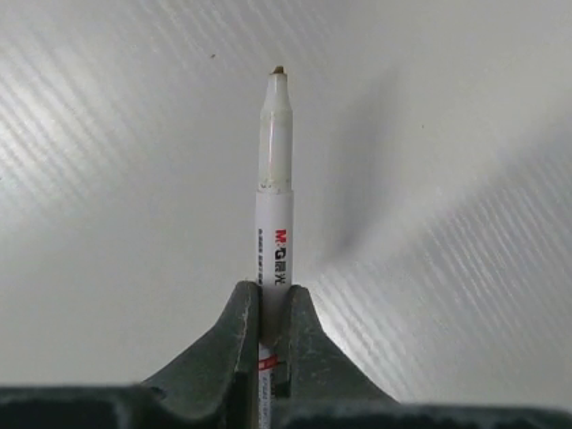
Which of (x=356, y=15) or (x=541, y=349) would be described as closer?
(x=356, y=15)

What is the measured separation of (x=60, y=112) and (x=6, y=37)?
1.17 inches

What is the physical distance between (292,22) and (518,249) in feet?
0.370

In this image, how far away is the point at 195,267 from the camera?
0.641ft

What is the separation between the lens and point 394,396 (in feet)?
0.668

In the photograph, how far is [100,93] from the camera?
185 mm

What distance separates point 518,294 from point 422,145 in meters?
0.067

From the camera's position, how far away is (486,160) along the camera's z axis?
0.185 metres

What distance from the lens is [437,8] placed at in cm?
17.6

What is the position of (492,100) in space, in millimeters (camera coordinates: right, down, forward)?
(70, -39, 181)

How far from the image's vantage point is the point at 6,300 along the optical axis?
7.88 inches

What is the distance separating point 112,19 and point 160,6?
0.017 metres

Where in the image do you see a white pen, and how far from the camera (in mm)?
[274,175], 129 mm

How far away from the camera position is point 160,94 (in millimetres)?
184

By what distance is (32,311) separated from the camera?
0.201 meters

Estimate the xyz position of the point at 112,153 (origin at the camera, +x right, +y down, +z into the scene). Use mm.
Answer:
(-61, -21, 188)
